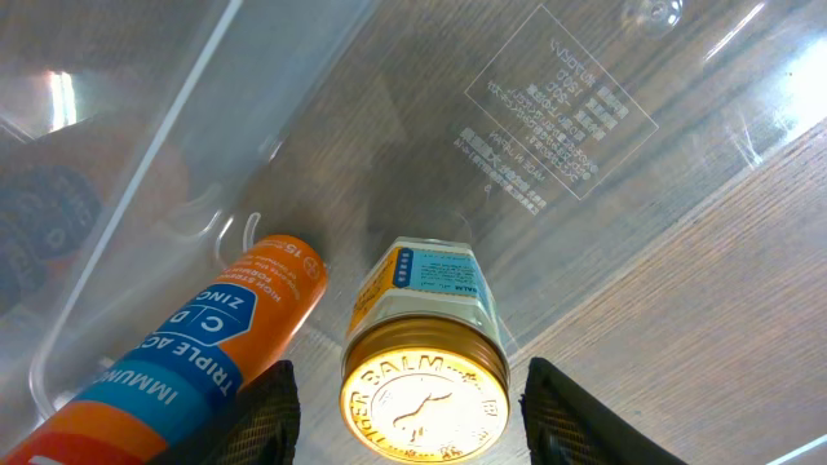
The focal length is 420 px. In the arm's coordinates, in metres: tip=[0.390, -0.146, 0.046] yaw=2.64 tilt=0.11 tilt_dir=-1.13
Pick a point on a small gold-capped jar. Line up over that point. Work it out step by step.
Small gold-capped jar: at (423, 401)
Spot straight below the gripper: (410, 381)
Gap right in the picture ≈ 0.003 m
Gap up in the picture ≈ 0.001 m
Picture right, in the arm's axes = (cos(yaw), sin(yaw)) = (cos(2.64), sin(2.64)) = (-0.877, 0.481)
Picture up, in the arm's axes = (-sin(yaw), cos(yaw)) = (-0.481, -0.877)
Move = gap right × picture right + gap up × picture up = 0.003 × (-0.877, 0.481) + 0.001 × (-0.481, -0.877) = (-0.003, 0.001) m
Target = tip + move = (0.390, -0.146) + (-0.003, 0.001) = (0.387, -0.145) m
Length of the move = √((-0.003)² + 0.001²) = 0.003 m
Lined up already (within 0.02 m)? 0.003 < 0.02, so yes
